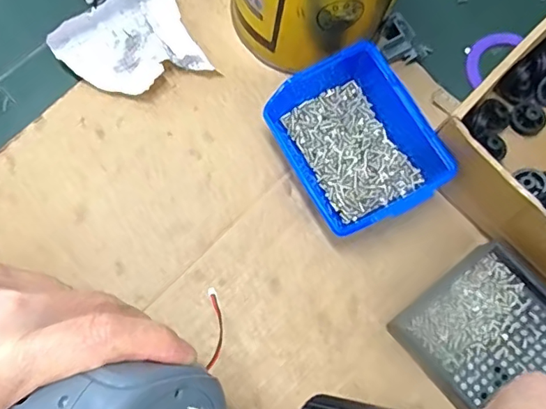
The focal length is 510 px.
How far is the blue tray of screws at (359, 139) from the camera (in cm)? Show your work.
Endpoints: (312, 66), (403, 214)
Physical span ≈ 11.8 cm
Apparent span = √((403 − 312)² + (214 − 66)²) = 174 px
Depth = focal length × physical span / apparent span = 510 × 11.8 / 174 = 34.6 cm
